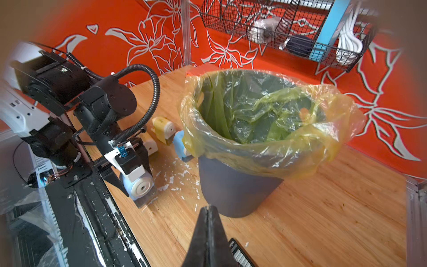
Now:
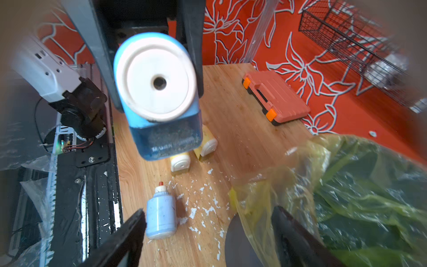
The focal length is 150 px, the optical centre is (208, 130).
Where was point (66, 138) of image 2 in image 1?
[47, 174]
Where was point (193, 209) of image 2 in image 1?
[171, 178]
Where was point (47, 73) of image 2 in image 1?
[18, 117]
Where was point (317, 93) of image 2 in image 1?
[241, 65]
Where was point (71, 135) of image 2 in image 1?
[51, 170]
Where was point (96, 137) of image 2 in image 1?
[74, 161]
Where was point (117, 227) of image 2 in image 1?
[114, 213]
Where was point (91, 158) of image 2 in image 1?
[75, 176]
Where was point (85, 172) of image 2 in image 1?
[74, 189]
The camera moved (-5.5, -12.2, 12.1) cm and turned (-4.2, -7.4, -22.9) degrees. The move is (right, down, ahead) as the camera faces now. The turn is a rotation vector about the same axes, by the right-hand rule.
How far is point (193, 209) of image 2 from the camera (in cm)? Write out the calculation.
In image 1: (171, 178)
Lens distortion: small, but non-square pixels can throw off triangulation
Estimated depth ≈ 36.5 cm
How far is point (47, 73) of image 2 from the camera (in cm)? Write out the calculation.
In image 1: (18, 117)
Lens distortion: small
Corrected for the turn = (18, 117) rotated by (4.2, 7.4, 22.9) degrees = (76, 47)
Parallax in x = 76 - 47 = 29 px
Pixels from centre = 76 - 208 = -132 px
Depth = (focal length · move right - pixels from centre · move ahead) / parallax = (150 · (-5.5) - (-132) · 12.1) / 29 = (-825 - (-1597.2)) / 29 = 772.2 / 29 = 26.6 cm
